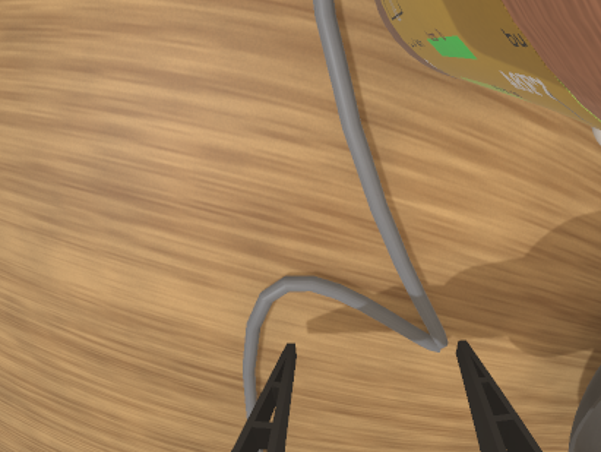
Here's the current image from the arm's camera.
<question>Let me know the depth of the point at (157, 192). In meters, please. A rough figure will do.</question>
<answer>About 0.13m from the camera.</answer>
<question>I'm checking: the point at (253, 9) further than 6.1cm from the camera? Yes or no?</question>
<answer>yes</answer>
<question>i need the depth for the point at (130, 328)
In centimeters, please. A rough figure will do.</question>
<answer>It's roughly 16cm from the lens.</answer>
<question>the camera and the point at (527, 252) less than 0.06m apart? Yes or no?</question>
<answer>no</answer>
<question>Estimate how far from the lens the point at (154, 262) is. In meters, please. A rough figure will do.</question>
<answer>The depth is 0.15m.</answer>
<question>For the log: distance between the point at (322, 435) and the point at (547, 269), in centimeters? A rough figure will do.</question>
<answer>They're about 14cm apart.</answer>
